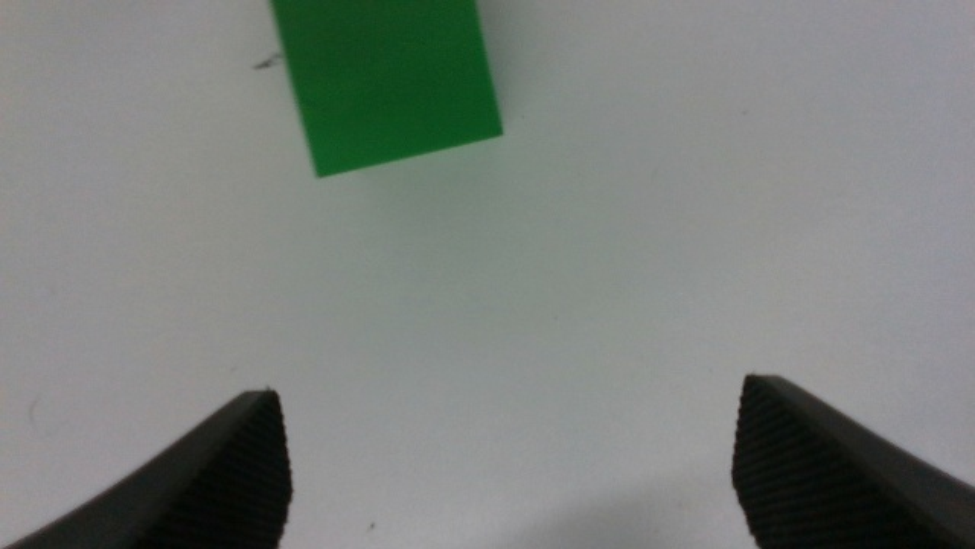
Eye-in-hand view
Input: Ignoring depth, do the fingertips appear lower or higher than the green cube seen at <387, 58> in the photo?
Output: lower
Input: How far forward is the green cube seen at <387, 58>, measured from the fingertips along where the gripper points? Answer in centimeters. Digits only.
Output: 7.4
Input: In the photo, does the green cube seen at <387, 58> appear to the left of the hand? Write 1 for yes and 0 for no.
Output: 1
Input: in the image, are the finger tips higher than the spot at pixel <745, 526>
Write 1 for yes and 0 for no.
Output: 1
